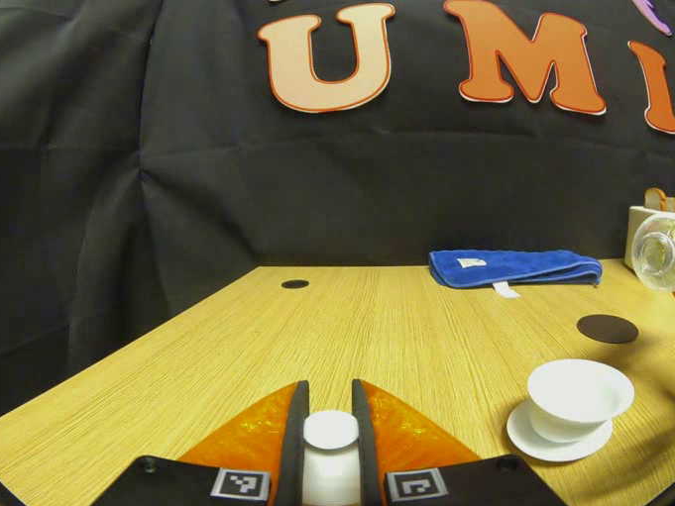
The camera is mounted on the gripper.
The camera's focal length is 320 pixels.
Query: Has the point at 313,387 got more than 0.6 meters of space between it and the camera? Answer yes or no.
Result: No.
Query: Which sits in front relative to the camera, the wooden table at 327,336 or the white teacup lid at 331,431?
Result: The white teacup lid.
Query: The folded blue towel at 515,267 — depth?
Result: 0.586 meters.
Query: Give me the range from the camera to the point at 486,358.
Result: 0.332 meters.
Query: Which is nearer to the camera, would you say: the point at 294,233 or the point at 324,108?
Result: The point at 324,108.
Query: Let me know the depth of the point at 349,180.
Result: 0.666 meters.
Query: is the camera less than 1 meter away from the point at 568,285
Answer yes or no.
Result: Yes.
